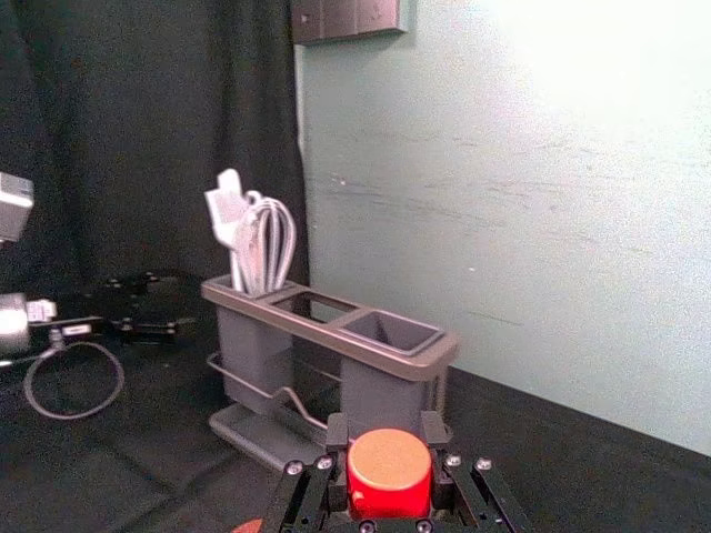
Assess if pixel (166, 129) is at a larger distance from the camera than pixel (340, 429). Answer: yes
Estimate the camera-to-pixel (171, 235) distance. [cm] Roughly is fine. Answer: 94 centimetres
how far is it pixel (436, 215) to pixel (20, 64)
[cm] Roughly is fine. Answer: 74 centimetres
